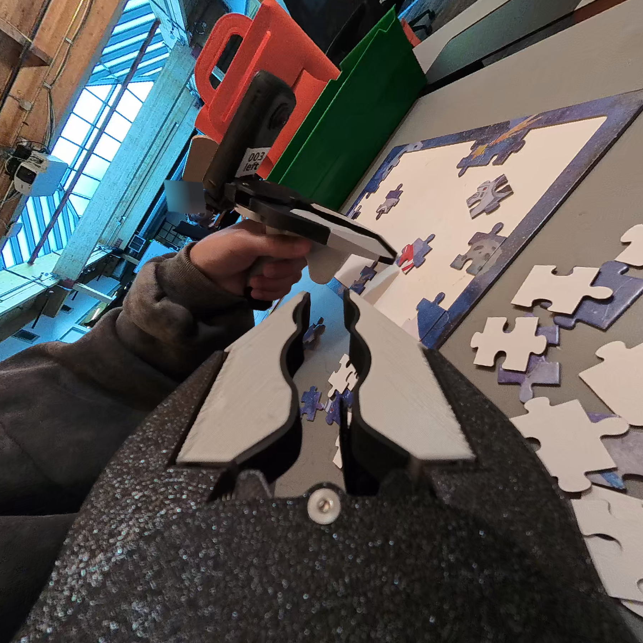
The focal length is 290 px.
nearest to cam (point <365, 139>|point <277, 470>):
point <277, 470>
point <486, 392> camera range:
155 millimeters
farther from camera (point <302, 181> vs point <229, 555>):
point <302, 181>
camera-to-point <513, 462> distance:
61 millimeters
estimated 3D distance, point <486, 392> to point <135, 409>:
395 millimeters
distance from camera to point <135, 409>:
368 millimeters
point <302, 181> → point <277, 470> length:
445 millimeters
